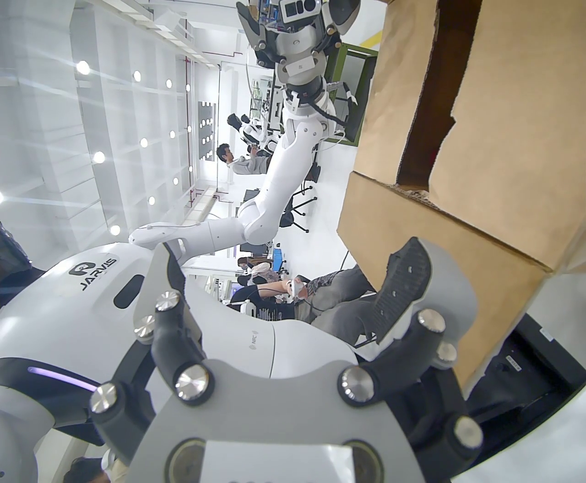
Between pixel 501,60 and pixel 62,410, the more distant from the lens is pixel 62,410.
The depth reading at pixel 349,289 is 0.993 metres.
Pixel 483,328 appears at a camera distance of 0.140 metres.
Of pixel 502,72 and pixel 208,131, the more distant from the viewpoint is pixel 208,131.
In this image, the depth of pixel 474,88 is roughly 0.150 metres.
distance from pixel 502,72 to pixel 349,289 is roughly 0.949 metres
